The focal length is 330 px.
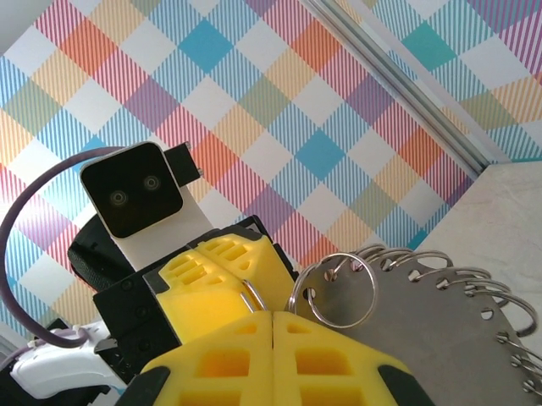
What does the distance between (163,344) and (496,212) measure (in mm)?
656

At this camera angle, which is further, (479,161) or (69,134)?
(479,161)

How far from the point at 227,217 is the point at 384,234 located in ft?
1.227

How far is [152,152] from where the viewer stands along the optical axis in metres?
0.176

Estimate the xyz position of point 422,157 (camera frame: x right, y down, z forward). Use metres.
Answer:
(0.372, -0.112, 0.795)

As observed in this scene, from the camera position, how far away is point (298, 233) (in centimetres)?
76.9

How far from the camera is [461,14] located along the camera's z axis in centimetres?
53.0

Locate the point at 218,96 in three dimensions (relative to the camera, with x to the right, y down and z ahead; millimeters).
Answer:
(-108, -238, 736)

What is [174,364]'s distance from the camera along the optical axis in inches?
2.56

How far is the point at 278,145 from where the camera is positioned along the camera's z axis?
0.755m

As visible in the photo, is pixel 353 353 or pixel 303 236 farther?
pixel 303 236

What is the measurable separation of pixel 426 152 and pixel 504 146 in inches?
6.07

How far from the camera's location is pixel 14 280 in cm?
71.0

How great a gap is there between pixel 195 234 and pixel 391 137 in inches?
27.64

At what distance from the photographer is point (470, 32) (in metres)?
0.543

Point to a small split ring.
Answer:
[335,292]

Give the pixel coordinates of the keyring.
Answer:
[423,329]

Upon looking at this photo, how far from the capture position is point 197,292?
0.109 meters
